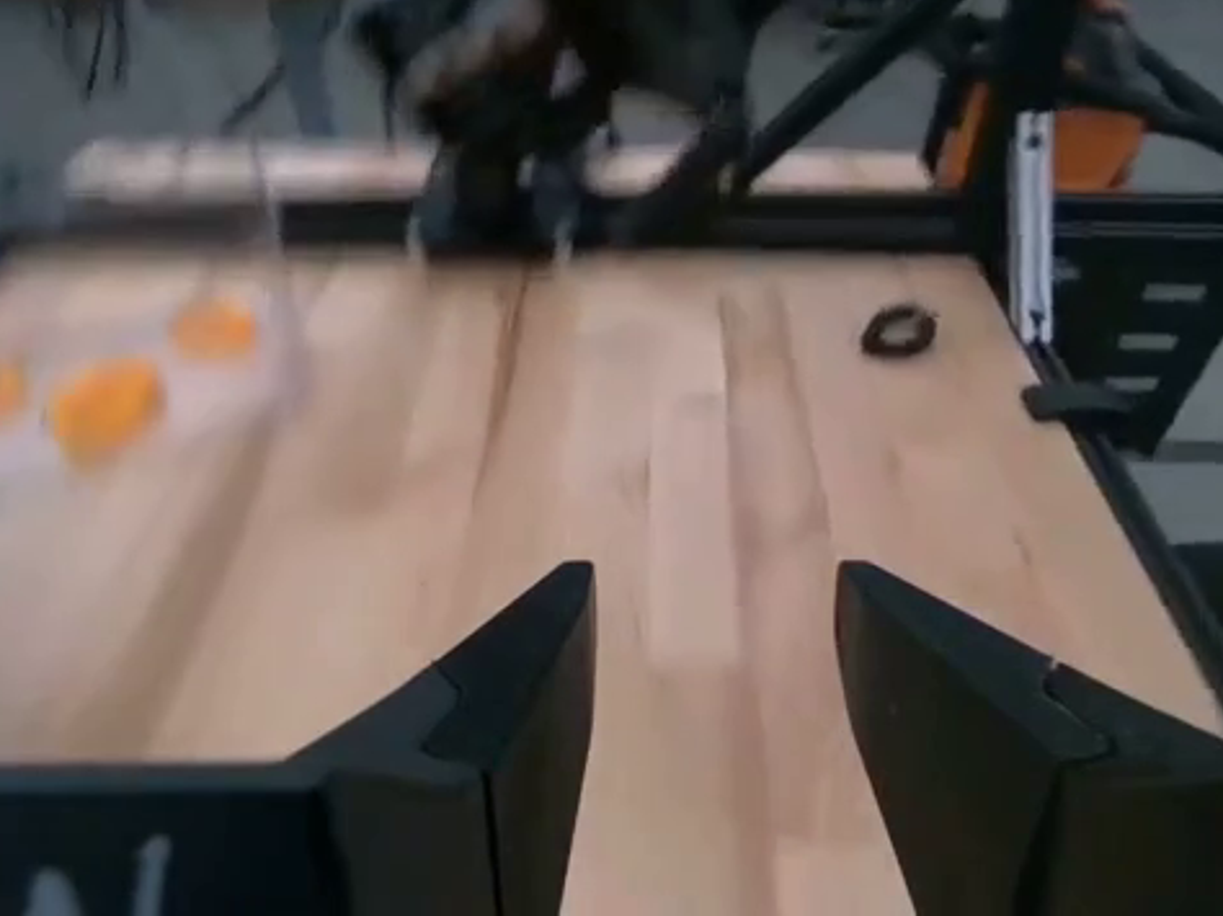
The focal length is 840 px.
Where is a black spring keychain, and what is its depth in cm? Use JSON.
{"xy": [899, 336], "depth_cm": 54.6}
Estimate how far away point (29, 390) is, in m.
0.507
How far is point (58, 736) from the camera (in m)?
0.339
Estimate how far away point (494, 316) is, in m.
0.566
